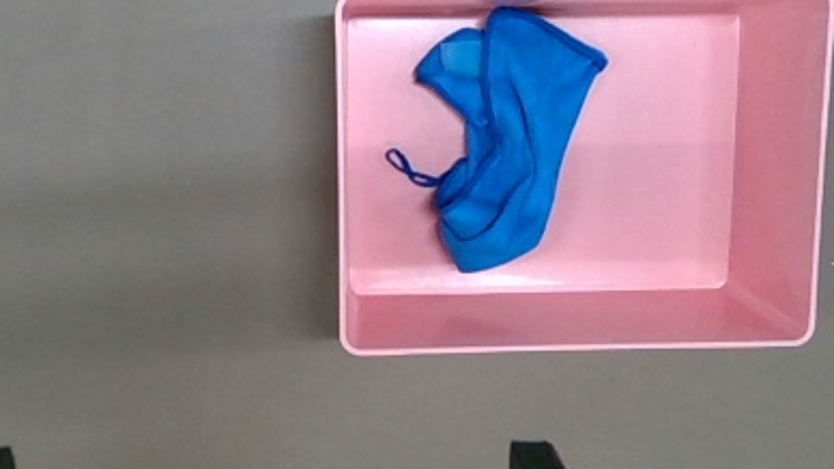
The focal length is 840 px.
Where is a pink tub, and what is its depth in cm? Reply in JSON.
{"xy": [684, 229], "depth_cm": 64.7}
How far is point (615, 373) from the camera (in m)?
0.666
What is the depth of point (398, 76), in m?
0.631
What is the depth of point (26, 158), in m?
0.641
